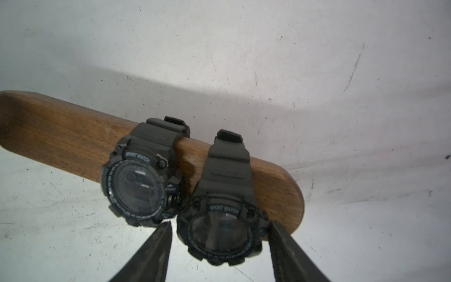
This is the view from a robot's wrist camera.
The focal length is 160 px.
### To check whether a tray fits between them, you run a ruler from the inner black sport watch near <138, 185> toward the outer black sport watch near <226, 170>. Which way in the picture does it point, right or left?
Right.

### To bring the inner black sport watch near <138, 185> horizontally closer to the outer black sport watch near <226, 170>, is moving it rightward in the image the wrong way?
No.

